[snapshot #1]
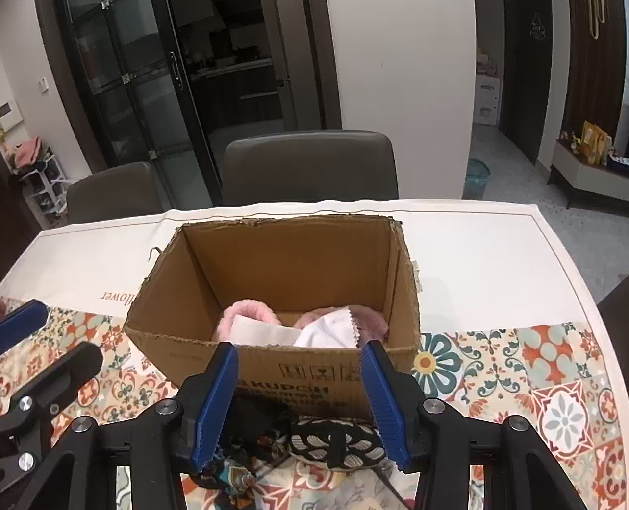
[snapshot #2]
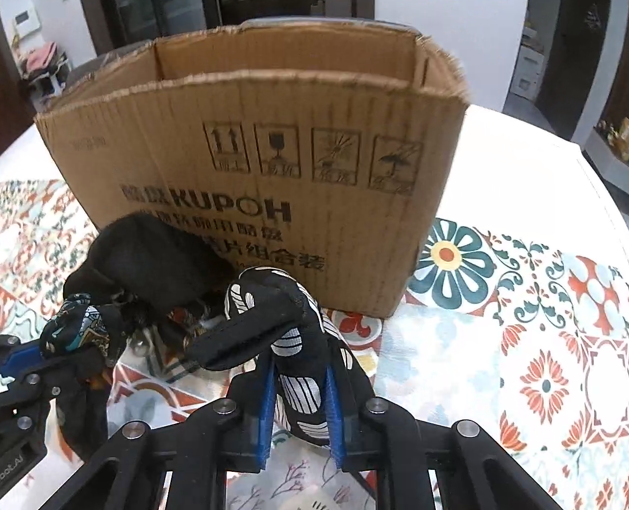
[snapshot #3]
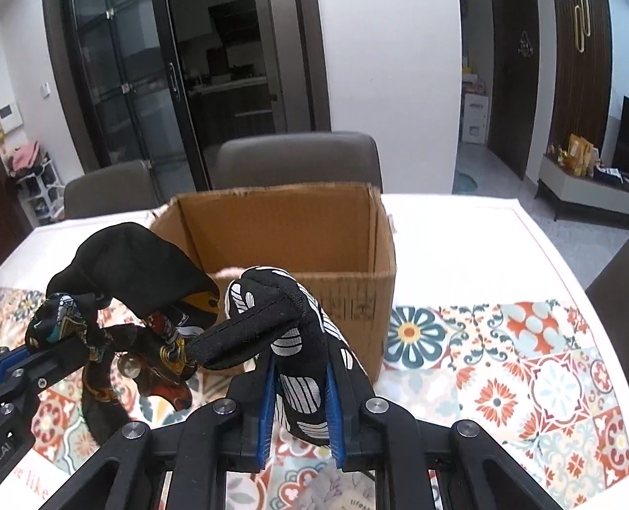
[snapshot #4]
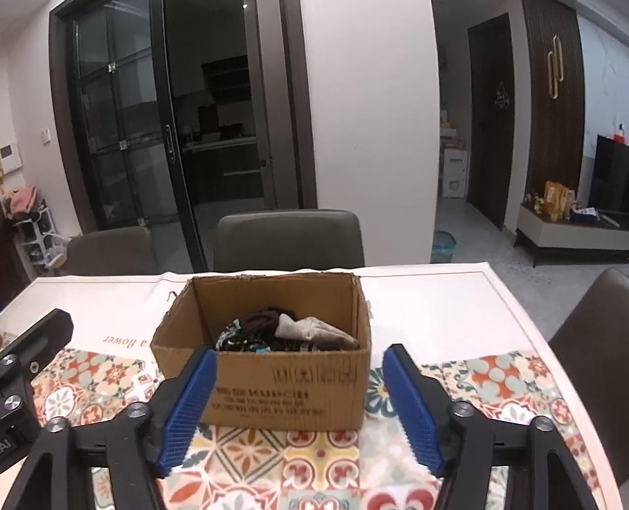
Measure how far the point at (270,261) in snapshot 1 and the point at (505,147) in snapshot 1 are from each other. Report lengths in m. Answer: 3.040
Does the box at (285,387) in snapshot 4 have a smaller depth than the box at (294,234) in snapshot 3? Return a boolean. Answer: true
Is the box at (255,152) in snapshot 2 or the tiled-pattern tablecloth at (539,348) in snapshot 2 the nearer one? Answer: box
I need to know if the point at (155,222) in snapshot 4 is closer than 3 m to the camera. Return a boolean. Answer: true
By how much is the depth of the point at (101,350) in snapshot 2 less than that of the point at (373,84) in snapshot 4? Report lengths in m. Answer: 1.052
